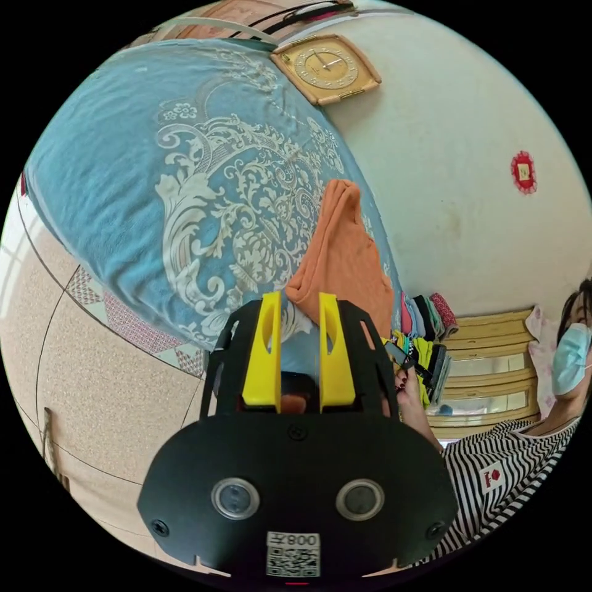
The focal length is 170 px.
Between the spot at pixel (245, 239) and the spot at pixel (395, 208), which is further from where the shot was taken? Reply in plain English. I'd go with the spot at pixel (395, 208).
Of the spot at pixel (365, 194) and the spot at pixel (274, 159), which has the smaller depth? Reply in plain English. I'd say the spot at pixel (274, 159).
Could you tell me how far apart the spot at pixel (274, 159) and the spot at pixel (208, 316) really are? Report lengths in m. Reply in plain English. Approximately 0.361 m.
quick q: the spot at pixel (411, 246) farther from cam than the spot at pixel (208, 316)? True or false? true
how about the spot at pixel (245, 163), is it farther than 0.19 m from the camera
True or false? true
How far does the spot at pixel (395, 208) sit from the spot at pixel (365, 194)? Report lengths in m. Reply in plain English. It comes to 0.402 m.
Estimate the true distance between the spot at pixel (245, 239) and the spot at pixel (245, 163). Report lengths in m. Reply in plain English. About 0.159 m.
